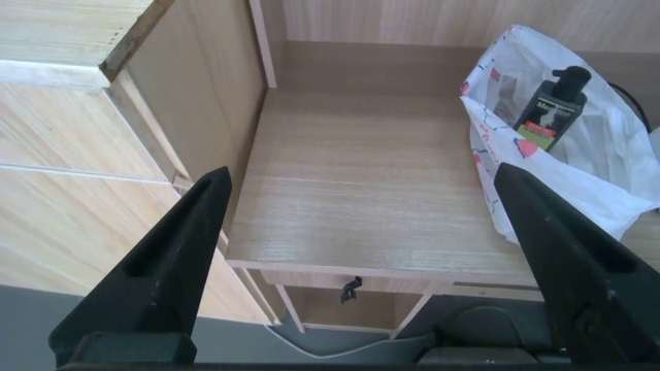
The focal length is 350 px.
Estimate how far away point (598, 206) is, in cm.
34.7
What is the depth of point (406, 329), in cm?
103.5
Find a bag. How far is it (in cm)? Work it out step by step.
Pixel: (596, 149)
Edge pixels: (473, 158), (634, 113)
Apparent size = √((634 − 473)² + (158 − 113)²) = 167 px
True size ≈ 22.6 cm
Distance = focal length × true size / apparent size = 350 × 22.6 / 167 = 47.4 cm
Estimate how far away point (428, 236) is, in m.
0.443
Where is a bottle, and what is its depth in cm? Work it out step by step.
Pixel: (553, 109)
Edge pixels: (536, 90), (576, 118)
Apparent size = √((576 − 536)² + (118 − 90)²) = 49 px
True size ≈ 6.3 cm
Distance = focal length × true size / apparent size = 350 × 6.3 / 49 = 45.0 cm
